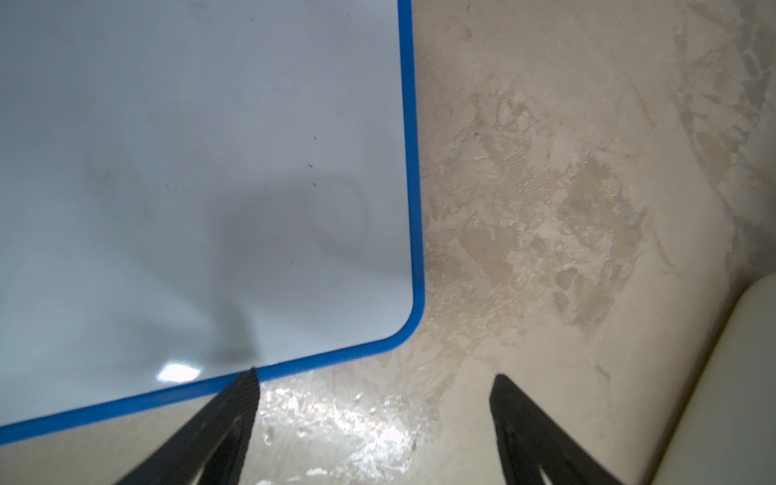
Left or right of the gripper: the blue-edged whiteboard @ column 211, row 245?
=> Left.
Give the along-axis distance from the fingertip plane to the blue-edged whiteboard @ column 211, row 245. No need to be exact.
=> 1 inch.
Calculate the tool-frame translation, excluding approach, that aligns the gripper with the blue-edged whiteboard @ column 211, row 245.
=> Move the gripper 5.9 cm to the left and 4.1 cm up.
